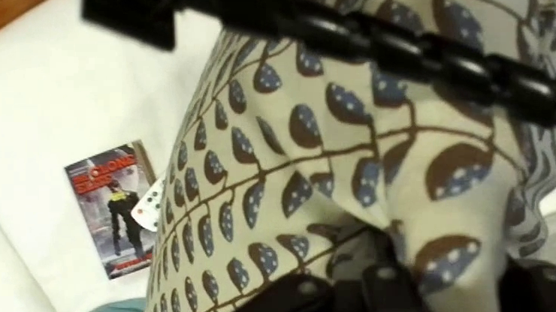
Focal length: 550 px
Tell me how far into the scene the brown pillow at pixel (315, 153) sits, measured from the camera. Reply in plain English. 15 cm or so.
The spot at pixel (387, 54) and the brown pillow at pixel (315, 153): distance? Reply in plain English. Close to 4 cm.
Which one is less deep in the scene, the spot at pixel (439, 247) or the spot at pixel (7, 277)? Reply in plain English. The spot at pixel (439, 247) is nearer the lens.
